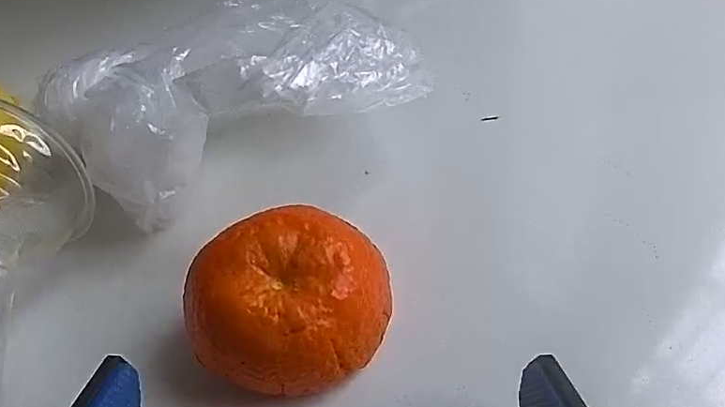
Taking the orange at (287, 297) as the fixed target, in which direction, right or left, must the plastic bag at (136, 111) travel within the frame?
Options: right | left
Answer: right
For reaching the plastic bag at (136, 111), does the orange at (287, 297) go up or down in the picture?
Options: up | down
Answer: up
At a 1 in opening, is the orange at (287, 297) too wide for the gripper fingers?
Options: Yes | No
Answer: Yes
